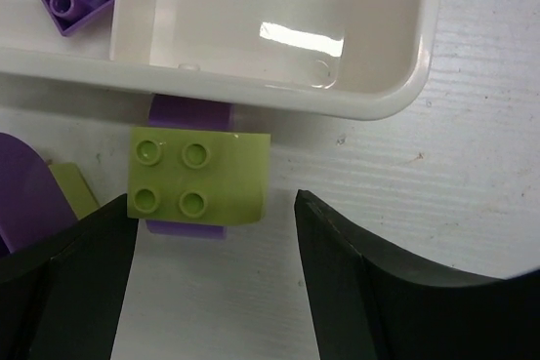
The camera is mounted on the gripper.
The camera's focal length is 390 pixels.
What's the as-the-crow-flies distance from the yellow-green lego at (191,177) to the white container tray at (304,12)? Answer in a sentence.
The 3D distance between the yellow-green lego at (191,177) and the white container tray at (304,12) comes to 0.082 m.
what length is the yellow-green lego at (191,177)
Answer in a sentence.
The estimated length of the yellow-green lego at (191,177) is 0.047 m.
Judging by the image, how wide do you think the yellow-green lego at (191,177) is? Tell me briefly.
Edge to edge, the yellow-green lego at (191,177) spans 0.030 m.
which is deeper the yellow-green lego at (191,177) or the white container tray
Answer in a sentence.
Of the yellow-green lego at (191,177) and the white container tray, the more remote from the camera is the white container tray.
